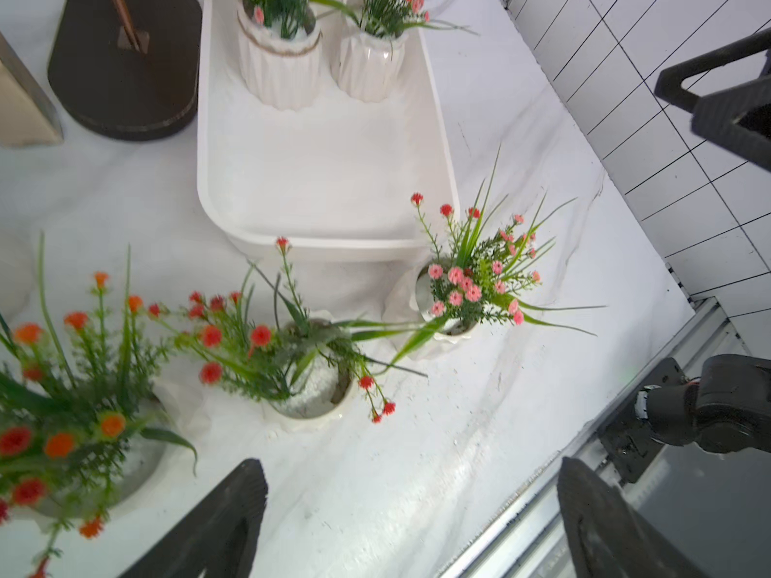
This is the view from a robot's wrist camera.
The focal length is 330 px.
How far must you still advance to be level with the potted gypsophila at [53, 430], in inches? 1.5 in
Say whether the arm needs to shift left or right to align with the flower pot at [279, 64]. left
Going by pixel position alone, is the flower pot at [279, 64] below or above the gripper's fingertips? above
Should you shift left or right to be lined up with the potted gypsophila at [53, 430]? left
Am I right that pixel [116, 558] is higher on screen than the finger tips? no
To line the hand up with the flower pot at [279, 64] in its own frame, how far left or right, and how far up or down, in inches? left by 5.2 in, then up by 5.1 in
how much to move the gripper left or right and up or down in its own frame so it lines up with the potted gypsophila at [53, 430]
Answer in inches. left by 6.0 in, then down by 1.1 in
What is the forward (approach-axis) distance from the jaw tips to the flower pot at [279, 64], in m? 0.355 m
